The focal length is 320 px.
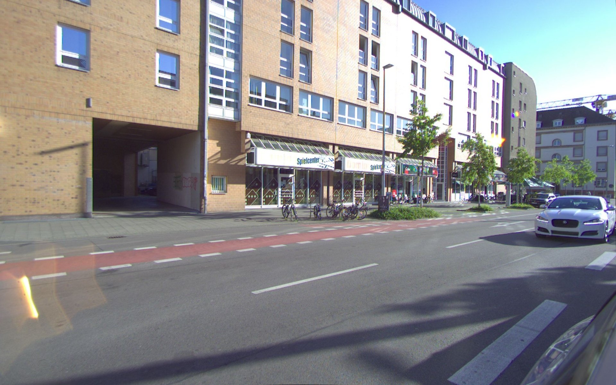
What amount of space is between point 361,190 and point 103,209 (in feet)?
61.8

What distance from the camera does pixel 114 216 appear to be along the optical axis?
14.4m

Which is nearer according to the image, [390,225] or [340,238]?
[340,238]

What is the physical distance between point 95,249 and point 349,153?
63.7 feet

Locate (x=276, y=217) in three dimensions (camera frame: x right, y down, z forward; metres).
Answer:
(-1.40, 1.43, 16.45)

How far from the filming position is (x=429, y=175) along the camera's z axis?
32.1 m

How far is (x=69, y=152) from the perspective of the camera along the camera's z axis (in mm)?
13581

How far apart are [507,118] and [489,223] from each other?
3989 cm

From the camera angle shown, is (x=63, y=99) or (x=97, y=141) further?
(x=97, y=141)

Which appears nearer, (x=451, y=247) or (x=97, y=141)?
(x=451, y=247)

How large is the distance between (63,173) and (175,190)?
733 centimetres

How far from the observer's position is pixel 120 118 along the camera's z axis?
1477cm

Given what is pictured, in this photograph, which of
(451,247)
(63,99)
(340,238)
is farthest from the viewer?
(63,99)

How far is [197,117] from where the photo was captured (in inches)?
675

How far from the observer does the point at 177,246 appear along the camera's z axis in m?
8.52

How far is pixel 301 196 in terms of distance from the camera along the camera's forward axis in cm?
2305

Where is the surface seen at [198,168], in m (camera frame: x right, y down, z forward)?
(-5.84, -1.09, 17.61)

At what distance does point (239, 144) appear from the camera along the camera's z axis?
64.0ft

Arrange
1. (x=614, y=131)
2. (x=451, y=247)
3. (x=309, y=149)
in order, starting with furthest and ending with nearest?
(x=614, y=131) → (x=309, y=149) → (x=451, y=247)

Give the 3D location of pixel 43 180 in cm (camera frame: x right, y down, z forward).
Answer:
(-1067, -31, 1305)

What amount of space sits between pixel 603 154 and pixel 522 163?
51.4 m

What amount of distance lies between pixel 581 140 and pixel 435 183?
55.2m

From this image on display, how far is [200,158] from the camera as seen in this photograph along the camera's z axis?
17.5 meters
